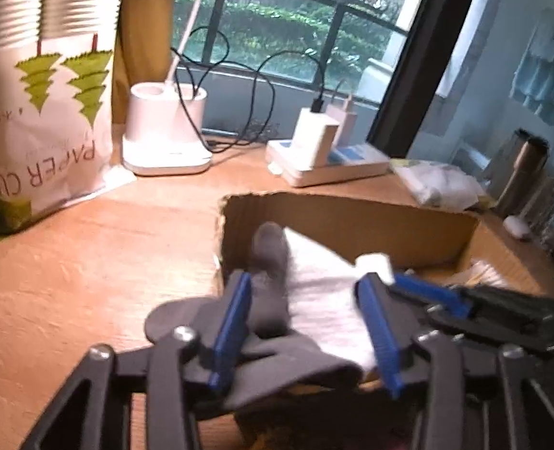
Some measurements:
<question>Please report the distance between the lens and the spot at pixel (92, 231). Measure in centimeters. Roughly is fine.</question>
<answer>21</answer>
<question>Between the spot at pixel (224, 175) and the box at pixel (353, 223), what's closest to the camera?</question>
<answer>box at pixel (353, 223)</answer>
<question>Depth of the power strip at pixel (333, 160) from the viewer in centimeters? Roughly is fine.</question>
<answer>37</answer>
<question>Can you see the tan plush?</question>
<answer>No.</answer>
